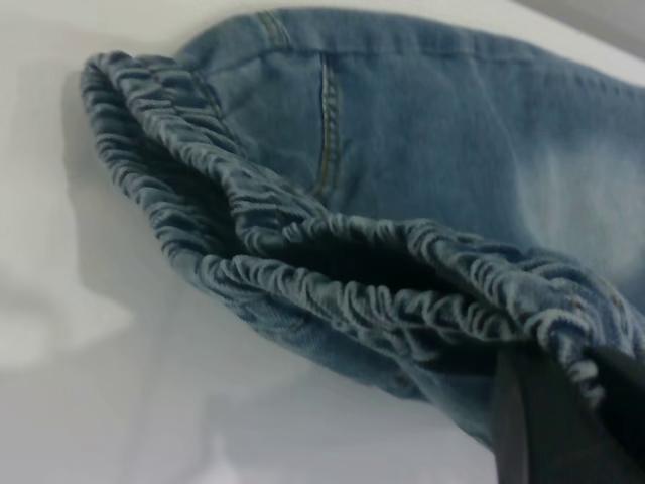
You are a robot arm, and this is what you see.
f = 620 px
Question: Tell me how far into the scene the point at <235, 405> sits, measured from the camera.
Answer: The z-distance from the camera to the point at <235, 405> is 26.0 centimeters.

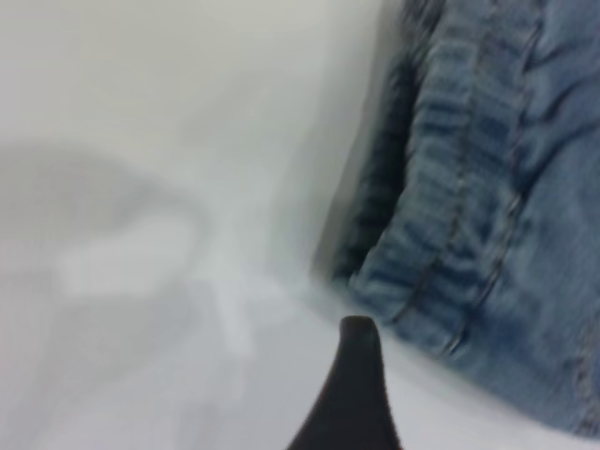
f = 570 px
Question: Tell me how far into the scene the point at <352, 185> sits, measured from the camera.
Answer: The z-distance from the camera to the point at <352, 185> is 21.9 centimeters.

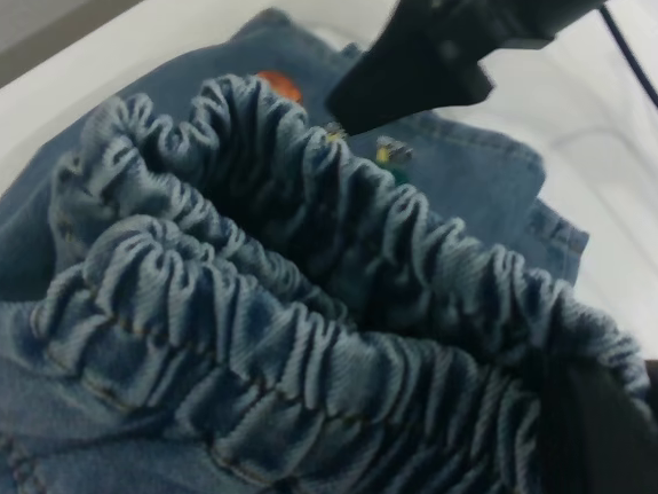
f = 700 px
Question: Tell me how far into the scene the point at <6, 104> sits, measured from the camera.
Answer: The z-distance from the camera to the point at <6, 104> is 34.1 centimeters.

